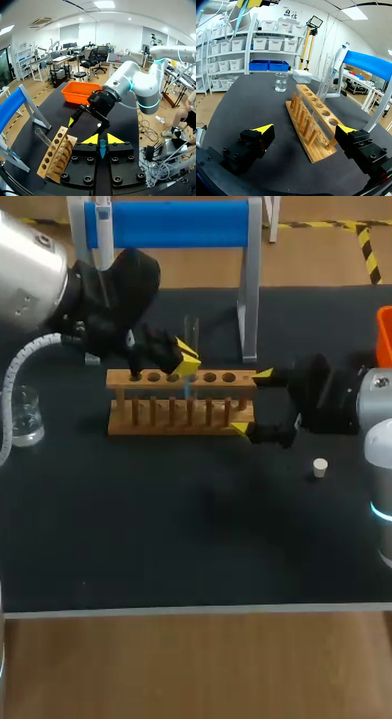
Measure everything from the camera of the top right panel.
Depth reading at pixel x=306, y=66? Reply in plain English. Pixel x=306, y=66 lies at roughly 79.0in from the camera.
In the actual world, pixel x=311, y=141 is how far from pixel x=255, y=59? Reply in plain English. Pixel x=255, y=59 lies at a distance from pixel x=311, y=141 of about 93.3in.
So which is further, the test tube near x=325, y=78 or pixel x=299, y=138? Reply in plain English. Of the test tube near x=325, y=78 and pixel x=299, y=138, the one with the larger depth is pixel x=299, y=138.
